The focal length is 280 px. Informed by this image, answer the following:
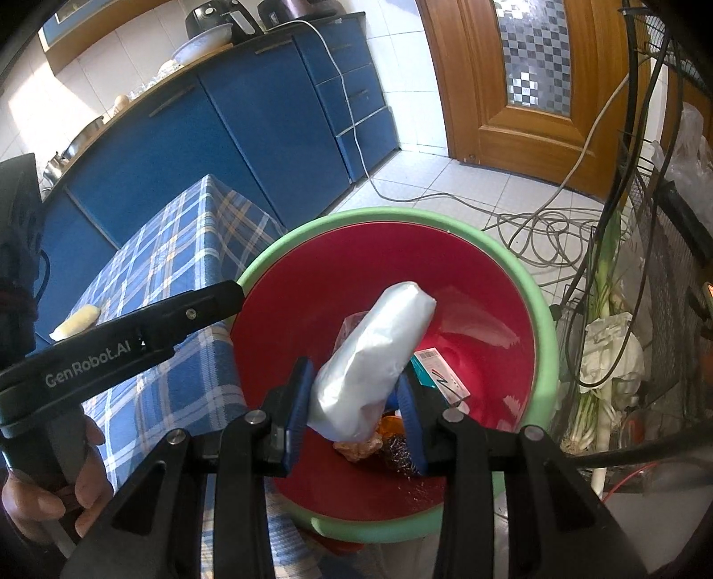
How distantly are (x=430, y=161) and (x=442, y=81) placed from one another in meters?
0.43

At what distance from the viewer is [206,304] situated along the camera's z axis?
0.12m

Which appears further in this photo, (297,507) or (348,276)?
(348,276)

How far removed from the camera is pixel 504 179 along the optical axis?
37.99 inches

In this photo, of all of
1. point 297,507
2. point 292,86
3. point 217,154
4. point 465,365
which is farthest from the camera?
point 292,86

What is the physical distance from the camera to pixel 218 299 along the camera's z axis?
129 mm

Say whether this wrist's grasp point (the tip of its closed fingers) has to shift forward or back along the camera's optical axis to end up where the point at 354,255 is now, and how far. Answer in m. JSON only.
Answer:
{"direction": "forward", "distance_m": 0.129}

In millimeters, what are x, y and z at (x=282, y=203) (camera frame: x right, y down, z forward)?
(-257, -330, 928)

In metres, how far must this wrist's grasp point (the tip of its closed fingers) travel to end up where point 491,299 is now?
0.13

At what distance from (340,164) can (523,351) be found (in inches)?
43.27

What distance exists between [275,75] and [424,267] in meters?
0.87

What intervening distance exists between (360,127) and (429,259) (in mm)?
1065

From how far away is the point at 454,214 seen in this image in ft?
3.08

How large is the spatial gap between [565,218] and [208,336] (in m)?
1.12

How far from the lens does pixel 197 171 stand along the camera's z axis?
63.9 centimetres

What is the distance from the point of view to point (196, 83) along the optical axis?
1.624 feet

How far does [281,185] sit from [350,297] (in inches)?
29.74

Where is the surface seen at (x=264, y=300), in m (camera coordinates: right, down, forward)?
(-0.082, 0.005, 0.243)

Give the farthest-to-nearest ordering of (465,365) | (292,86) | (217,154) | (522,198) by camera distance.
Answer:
(522,198) → (292,86) → (217,154) → (465,365)

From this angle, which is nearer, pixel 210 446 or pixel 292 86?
pixel 210 446

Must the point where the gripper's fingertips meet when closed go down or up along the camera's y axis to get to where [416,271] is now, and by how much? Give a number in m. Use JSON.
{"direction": "up", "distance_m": 0.058}

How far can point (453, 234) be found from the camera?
197 mm

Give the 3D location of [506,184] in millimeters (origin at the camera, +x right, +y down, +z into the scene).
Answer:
(637, -461, 947)

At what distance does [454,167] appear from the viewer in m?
1.10

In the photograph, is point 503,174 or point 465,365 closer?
point 465,365

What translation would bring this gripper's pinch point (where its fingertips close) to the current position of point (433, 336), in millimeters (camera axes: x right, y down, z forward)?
(111, 23, 239)

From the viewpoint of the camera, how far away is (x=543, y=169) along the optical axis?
0.82 metres
